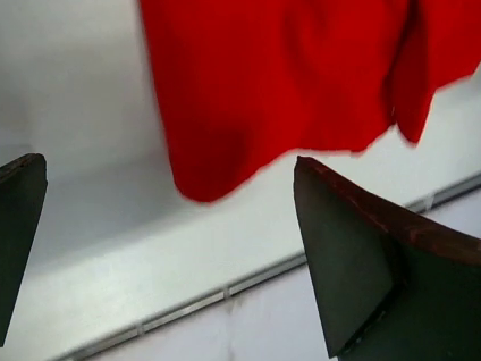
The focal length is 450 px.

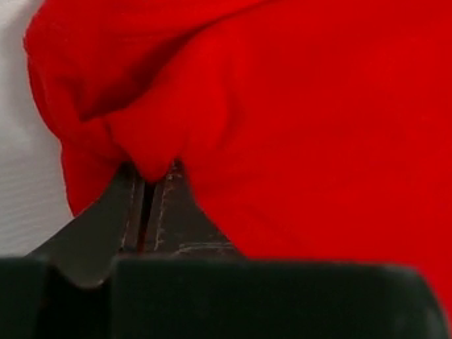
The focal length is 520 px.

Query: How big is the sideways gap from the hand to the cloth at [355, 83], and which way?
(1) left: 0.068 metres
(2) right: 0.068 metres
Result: 2
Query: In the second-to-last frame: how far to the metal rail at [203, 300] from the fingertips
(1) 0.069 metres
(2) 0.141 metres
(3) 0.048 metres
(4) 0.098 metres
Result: 2
